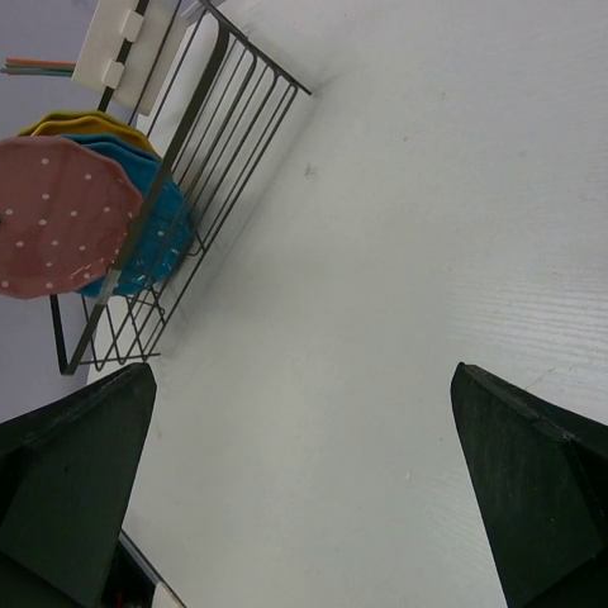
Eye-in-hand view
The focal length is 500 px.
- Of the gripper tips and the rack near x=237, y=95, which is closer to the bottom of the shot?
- the gripper tips
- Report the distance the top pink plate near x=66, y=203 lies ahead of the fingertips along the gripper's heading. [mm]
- ~309 mm
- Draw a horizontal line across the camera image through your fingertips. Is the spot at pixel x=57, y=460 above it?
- no
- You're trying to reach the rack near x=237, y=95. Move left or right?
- left
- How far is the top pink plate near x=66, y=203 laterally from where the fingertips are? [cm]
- left 23.1 cm
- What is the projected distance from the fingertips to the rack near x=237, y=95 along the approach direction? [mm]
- ~412 mm
